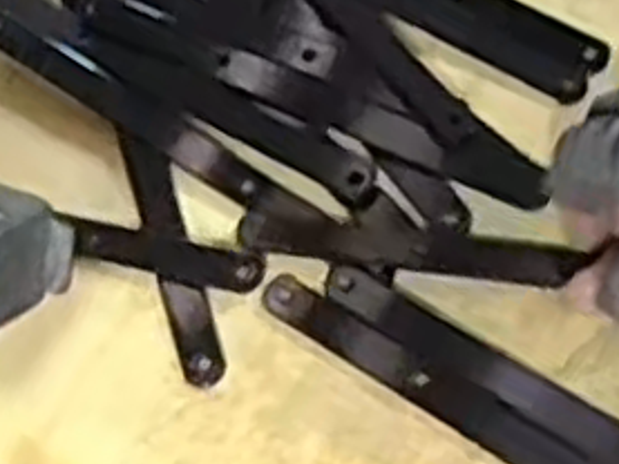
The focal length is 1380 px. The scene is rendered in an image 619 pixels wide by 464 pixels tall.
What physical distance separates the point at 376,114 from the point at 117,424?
0.152 m

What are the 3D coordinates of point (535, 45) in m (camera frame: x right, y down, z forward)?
(0.088, -0.073, 0.544)

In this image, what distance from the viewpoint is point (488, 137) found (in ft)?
1.699

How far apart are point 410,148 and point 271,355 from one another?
0.314 ft

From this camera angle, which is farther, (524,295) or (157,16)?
(157,16)

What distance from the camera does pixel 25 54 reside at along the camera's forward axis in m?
0.563

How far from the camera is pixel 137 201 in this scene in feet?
1.713

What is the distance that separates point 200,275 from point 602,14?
192 millimetres

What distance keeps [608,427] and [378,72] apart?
16.4cm

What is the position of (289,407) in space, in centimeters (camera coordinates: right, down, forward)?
(-0.7, 6.1, 47.5)

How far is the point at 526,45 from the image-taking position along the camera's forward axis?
0.546 meters

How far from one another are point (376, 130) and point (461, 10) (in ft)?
0.233

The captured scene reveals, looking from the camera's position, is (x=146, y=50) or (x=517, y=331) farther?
(x=146, y=50)

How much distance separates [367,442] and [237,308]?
0.070 metres

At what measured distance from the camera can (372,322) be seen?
485 mm

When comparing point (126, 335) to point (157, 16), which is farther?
point (157, 16)

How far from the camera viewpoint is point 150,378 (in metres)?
0.486

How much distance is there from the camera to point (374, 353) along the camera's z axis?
479 millimetres

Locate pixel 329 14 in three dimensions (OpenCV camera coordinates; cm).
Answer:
(0.8, -8.5, 54.8)

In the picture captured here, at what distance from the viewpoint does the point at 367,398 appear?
0.472 m

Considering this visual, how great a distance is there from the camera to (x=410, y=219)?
0.505 metres
